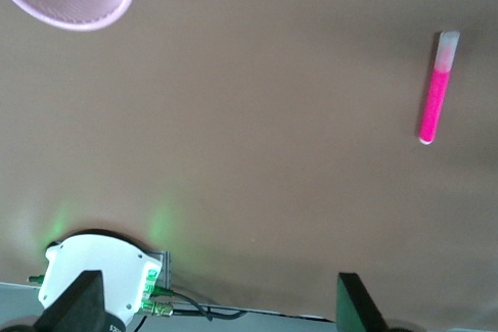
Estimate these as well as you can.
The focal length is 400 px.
Does aligning the hand with the pink marker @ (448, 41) involve moving right? (yes/no)
Answer: Yes.
how far forward along the gripper's pointing direction is the pink marker relative to the finger tips
Answer: Along the gripper's pointing direction, the pink marker lies ahead of the fingertips by 20 cm.
